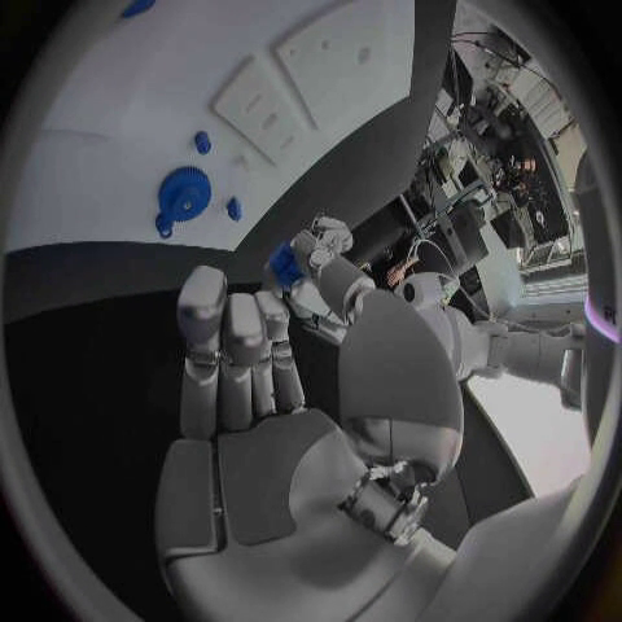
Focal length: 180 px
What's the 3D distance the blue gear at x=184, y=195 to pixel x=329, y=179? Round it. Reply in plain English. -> The straight-line distance between the blue gear at x=184, y=195 and pixel x=329, y=179 is 26 centimetres.
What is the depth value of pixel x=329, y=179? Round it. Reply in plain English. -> Pixel x=329, y=179 is at a depth of 30 centimetres.
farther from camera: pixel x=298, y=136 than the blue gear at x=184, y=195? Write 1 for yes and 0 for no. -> 1
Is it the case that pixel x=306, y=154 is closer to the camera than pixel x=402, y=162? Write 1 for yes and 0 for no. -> 1
